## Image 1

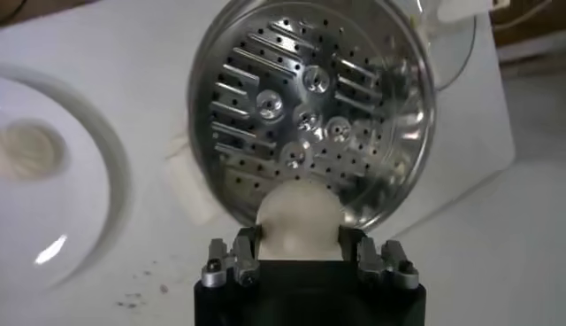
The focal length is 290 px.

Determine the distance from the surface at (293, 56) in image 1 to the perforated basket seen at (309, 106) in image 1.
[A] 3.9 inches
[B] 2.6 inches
[B]
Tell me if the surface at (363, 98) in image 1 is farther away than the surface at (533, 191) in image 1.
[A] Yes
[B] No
[B]
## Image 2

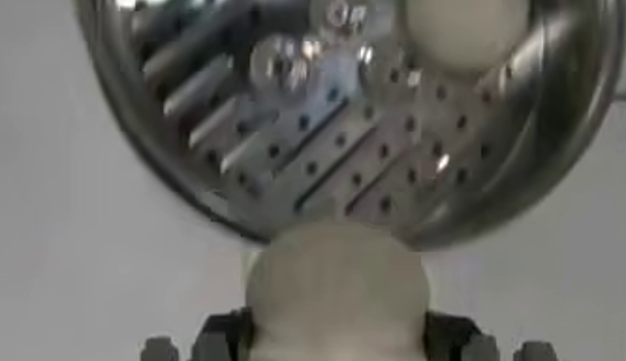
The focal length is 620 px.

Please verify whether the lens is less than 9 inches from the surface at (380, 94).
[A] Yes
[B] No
[B]
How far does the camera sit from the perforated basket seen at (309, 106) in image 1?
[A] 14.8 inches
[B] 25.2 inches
[A]
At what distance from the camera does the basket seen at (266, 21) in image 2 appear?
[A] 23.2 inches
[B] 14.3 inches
[B]
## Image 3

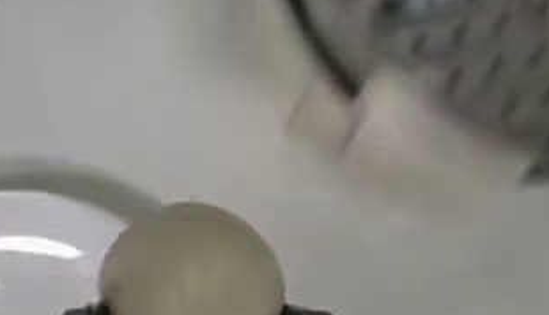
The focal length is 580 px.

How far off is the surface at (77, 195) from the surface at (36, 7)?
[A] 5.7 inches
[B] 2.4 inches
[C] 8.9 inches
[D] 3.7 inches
[A]
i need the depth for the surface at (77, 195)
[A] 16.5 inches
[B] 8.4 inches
[A]
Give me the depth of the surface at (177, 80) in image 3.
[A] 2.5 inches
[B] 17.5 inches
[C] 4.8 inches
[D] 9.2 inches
[B]
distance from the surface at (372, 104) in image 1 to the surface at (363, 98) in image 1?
0.7 inches
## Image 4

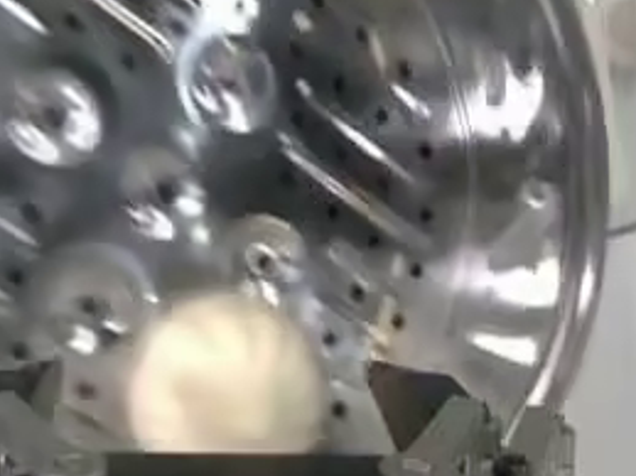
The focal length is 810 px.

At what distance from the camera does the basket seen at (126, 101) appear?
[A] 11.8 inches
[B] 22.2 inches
[A]
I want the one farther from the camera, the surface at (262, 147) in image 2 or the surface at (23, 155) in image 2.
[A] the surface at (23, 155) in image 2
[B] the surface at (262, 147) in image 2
[A]
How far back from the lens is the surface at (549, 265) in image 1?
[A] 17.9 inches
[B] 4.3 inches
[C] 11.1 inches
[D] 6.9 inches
[A]
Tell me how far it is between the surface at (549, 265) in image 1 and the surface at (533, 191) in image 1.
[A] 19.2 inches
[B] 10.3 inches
[B]
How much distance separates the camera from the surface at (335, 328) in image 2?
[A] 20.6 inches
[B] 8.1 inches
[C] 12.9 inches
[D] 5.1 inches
[B]
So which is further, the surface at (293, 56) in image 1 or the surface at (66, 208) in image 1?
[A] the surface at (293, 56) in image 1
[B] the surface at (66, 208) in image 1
[B]
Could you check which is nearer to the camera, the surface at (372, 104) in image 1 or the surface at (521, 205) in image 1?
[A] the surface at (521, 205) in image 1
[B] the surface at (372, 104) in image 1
[B]
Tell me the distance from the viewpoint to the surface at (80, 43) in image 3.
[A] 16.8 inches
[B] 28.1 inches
[A]
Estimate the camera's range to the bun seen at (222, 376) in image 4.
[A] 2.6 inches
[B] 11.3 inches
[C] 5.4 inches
[B]
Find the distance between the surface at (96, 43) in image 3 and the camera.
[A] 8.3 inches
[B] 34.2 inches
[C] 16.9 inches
[C]
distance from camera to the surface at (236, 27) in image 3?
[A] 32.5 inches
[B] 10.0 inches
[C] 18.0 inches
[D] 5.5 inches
[C]
